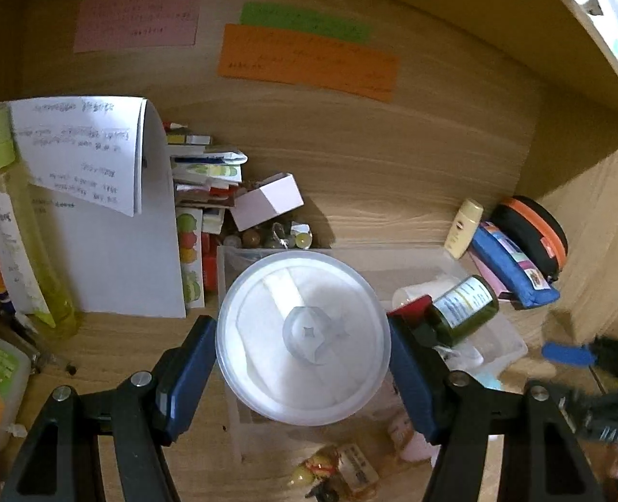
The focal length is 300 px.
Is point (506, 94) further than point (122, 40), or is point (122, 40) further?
point (506, 94)

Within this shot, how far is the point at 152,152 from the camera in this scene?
0.166 meters

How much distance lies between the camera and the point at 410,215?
0.436 m

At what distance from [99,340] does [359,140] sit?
36.6cm

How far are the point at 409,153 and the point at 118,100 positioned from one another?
1.161ft

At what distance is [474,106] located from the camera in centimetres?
34.6

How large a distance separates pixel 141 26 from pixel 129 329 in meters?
0.311

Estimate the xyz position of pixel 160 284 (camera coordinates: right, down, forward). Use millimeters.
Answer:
(-134, 31, 244)

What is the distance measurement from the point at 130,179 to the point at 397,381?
0.530 feet

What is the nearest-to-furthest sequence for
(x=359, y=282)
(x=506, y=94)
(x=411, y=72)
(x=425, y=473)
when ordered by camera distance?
(x=359, y=282)
(x=425, y=473)
(x=411, y=72)
(x=506, y=94)

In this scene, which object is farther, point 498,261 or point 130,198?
point 498,261

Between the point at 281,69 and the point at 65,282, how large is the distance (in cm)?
31.2

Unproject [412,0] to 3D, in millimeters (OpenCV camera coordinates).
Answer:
(119, -278, 226)

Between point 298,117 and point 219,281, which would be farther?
point 298,117

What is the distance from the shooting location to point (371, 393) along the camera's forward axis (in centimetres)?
9.6

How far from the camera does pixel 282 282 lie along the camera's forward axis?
0.103 meters

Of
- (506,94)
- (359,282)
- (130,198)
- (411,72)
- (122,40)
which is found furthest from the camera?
(506,94)

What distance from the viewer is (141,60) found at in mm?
225

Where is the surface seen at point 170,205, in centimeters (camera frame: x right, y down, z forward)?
(-10.3, -3.4, 20.0)

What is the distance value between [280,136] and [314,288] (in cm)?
26.1

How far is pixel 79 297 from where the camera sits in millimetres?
229

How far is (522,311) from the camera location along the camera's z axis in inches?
14.46

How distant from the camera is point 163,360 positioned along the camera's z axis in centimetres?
8.2
